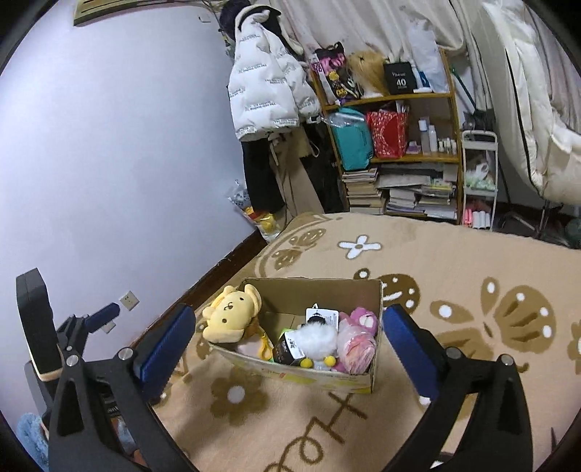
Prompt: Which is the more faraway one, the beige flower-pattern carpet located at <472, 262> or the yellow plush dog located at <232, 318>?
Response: beige flower-pattern carpet

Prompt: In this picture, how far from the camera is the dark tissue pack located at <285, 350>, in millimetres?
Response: 285

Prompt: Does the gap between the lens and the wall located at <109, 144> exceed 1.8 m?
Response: no

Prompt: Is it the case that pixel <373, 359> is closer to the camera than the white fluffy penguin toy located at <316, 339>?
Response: yes

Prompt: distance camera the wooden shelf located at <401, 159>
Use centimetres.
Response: 99

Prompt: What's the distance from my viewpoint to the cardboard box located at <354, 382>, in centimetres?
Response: 23

